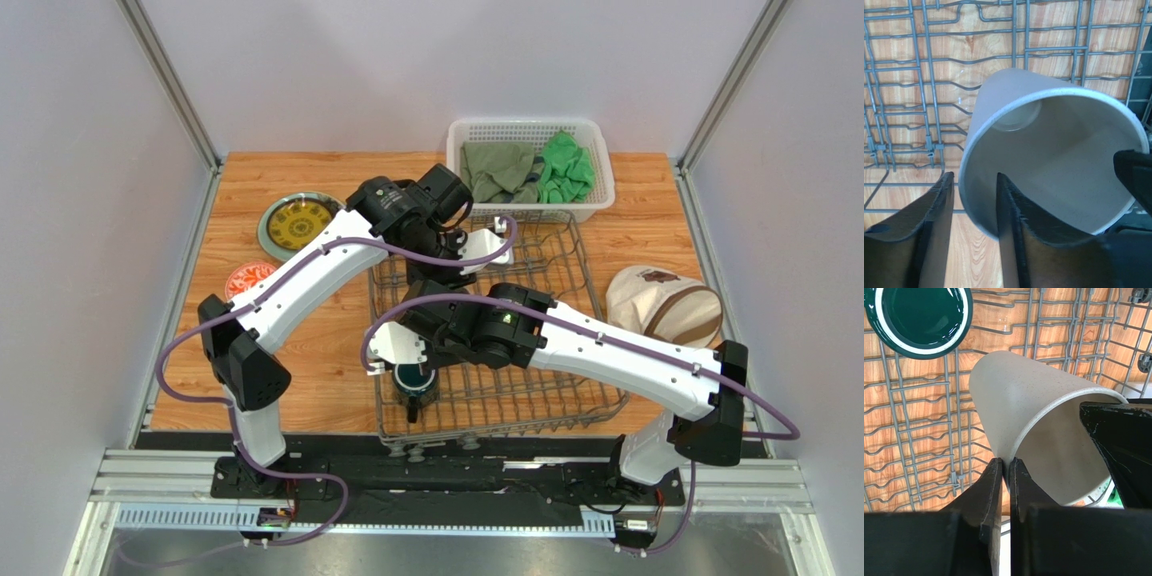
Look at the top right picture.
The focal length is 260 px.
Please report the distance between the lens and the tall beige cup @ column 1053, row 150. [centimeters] approximately 19.7 centimeters
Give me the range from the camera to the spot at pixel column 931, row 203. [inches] approximately 3.7 inches
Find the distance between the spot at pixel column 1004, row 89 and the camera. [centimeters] approximately 14.2 centimeters
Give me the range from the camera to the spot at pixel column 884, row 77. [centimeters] approximately 31.9 centimeters
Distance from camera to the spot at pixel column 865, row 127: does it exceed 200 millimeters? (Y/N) Y
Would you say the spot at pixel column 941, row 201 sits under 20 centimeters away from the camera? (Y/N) Y
